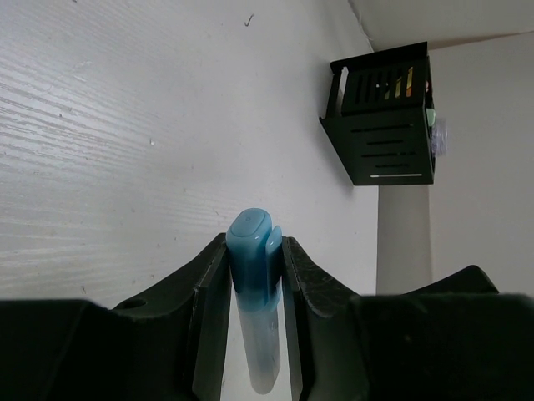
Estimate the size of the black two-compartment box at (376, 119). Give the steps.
Physical span ~ 20.6 cm
Opposite edges: (374, 52), (378, 183)
Span in the image = sqrt((378 - 374)**2 + (183 - 52)**2) = 131 px
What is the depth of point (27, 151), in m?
0.146
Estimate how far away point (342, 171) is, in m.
0.531
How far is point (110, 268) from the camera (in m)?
0.181
